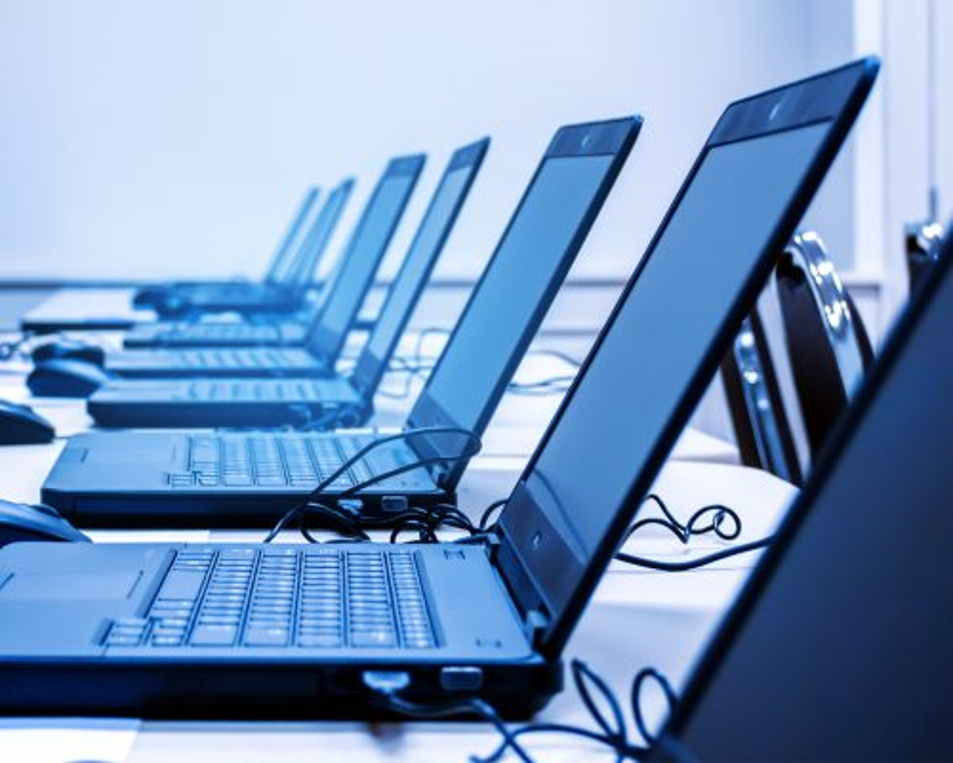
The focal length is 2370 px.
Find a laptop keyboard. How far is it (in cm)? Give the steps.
Position in the image: (284, 599)
Opposite edges: (113, 622), (422, 596)
Size in the image = √((422 - 113)² + (622 - 596)²) = 310 px
Physical size ≈ 11.6 cm
Distance from the camera = focal length · physical size / size in the image = 2370 · 11.6 / 310 = 88.7 cm
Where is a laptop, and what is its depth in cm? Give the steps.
Position in the image: (445, 393)
Opposite edges: (79, 519), (639, 124)
Size in the image = √((639 - 79)² + (519 - 124)²) = 685 px
Physical size ≈ 33.6 cm
Distance from the camera = focal length · physical size / size in the image = 2370 · 33.6 / 685 = 116.3 cm
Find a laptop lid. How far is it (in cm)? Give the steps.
Position in the image: (669, 340)
Opposite edges: (521, 603), (870, 60)
Size in the image = √((870 - 521)² + (603 - 60)²) = 645 px
Physical size ≈ 23.7 cm
Distance from the camera = focal length · physical size / size in the image = 2370 · 23.7 / 645 = 87.1 cm
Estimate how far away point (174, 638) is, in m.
0.84
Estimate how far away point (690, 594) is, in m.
0.99
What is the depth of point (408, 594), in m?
0.91
